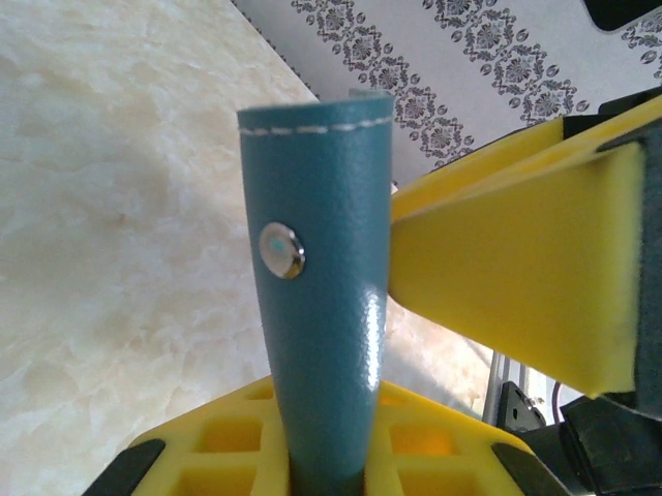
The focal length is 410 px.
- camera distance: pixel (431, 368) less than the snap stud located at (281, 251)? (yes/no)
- No
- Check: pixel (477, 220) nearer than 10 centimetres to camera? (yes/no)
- Yes
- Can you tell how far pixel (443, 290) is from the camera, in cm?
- 6.8 centimetres from the camera.
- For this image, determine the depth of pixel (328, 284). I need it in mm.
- Close to 44 millimetres.
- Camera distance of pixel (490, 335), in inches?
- Roughly 2.5 inches.
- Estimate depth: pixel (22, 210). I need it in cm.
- Approximately 24.7 centimetres.
